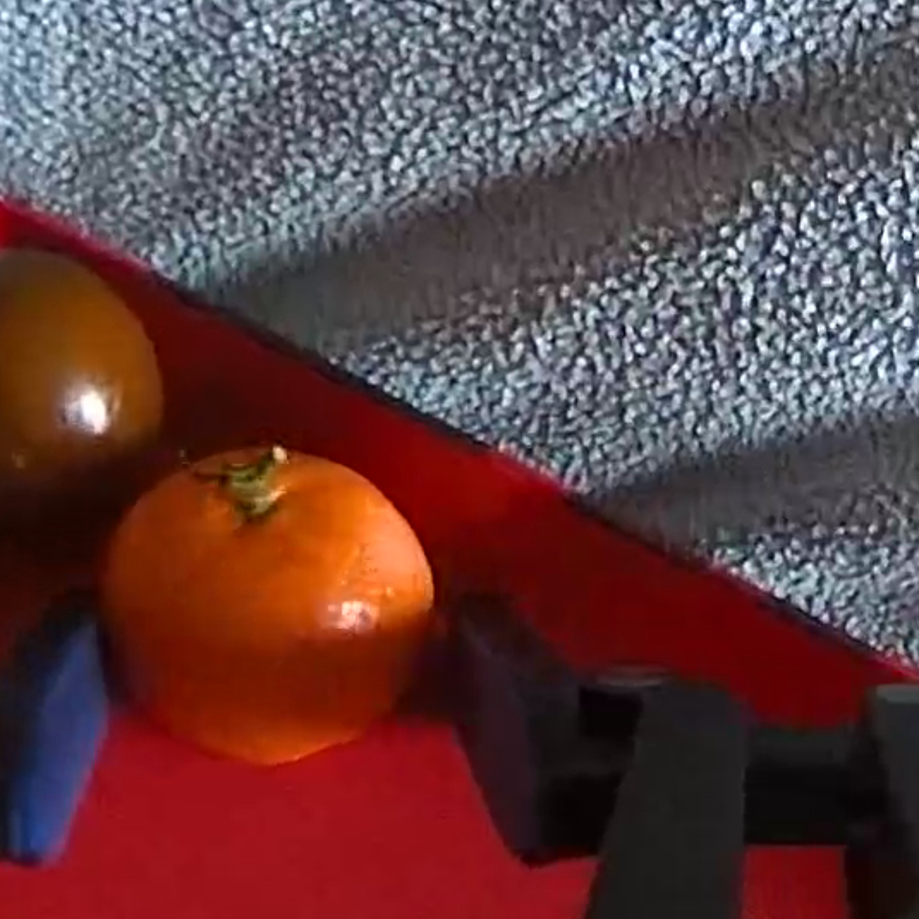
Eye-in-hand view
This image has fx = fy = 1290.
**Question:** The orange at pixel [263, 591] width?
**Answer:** 35 millimeters.

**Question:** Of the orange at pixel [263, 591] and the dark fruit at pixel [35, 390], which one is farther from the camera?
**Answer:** The dark fruit.

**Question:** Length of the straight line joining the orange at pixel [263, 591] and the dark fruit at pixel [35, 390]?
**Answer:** 54 millimeters.

